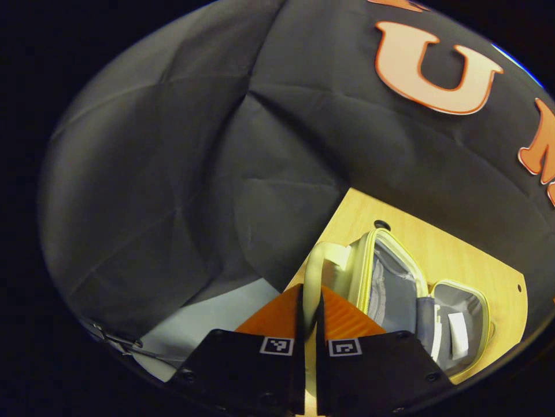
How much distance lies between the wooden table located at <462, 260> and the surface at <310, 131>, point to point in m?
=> Approximately 0.625 m.
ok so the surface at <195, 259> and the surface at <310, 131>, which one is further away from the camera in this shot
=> Farther: the surface at <195, 259>
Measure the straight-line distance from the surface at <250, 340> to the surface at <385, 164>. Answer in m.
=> 0.483 m or so.
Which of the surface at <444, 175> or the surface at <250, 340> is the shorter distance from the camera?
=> It looks like the surface at <250, 340> is nearer.
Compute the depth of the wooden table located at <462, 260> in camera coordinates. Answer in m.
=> The depth is 0.304 m.
